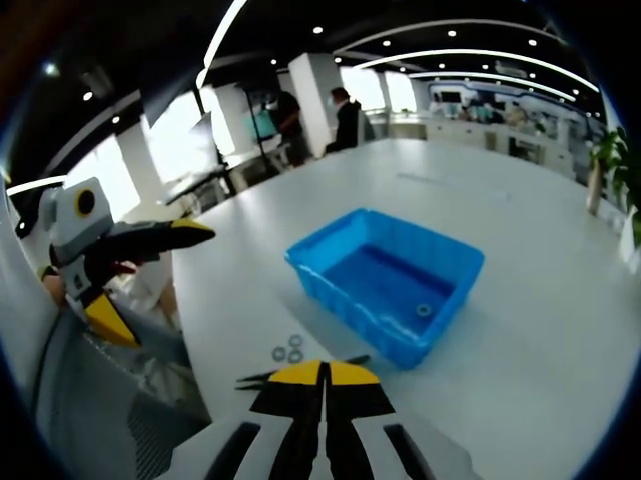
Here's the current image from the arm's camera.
depth reading for the surface at (427, 121) (feet) = 6.6
the surface at (400, 362) depth from viewpoint (feet) = 0.5
measured depth of the surface at (277, 86) (feet) = 4.6
viewer distance to the surface at (280, 155) (feet) = 7.6
the surface at (234, 121) or the surface at (214, 287) farther away = surface at (234, 121)
distance the surface at (280, 155) to the surface at (277, 86) (feet) = 3.1
viewer distance to the surface at (167, 202) (feet) = 1.9
